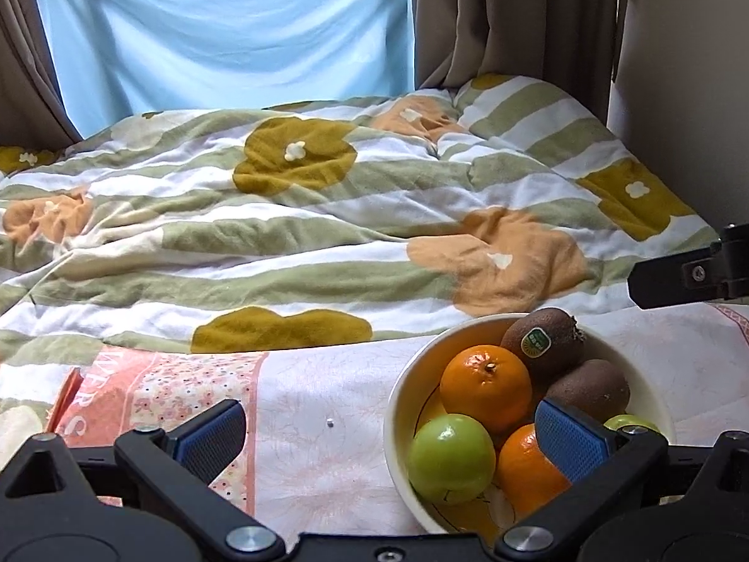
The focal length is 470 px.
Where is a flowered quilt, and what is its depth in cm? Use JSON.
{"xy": [427, 210], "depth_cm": 78.5}
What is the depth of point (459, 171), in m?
0.836
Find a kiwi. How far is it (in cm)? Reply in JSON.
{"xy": [546, 339], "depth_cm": 30.9}
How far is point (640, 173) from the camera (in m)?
0.857
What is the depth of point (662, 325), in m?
0.384
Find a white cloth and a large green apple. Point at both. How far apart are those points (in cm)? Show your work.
White cloth: pixel (724, 367), depth: about 34.4 cm
Large green apple: pixel (451, 455), depth: about 25.1 cm
Gap across the image: about 26.9 cm
Depth gap = 34.4 - 25.1 = 9.3 cm
Straight-line distance = sqrt(gap across the image^2 + depth gap^2) = sqrt(26.9^2 + 9.3^2) = 28.5 cm
